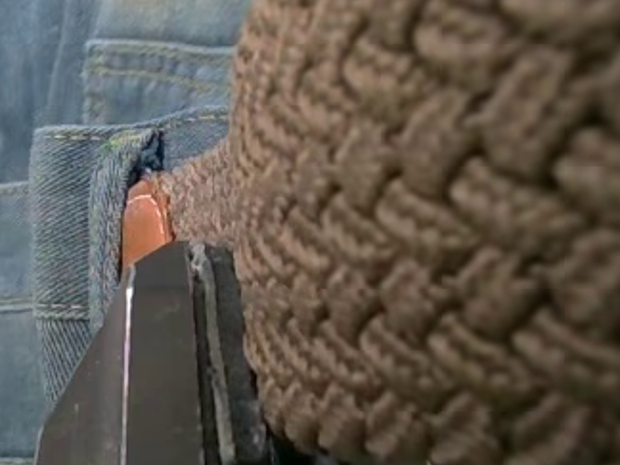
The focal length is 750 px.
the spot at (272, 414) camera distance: 6 cm
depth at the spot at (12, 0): 25 cm
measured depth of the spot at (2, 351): 23 cm
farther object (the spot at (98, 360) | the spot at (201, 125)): The spot at (201, 125)
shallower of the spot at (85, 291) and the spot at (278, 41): The spot at (278, 41)
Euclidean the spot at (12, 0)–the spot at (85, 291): 12 cm
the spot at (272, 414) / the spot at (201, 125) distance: 12 cm
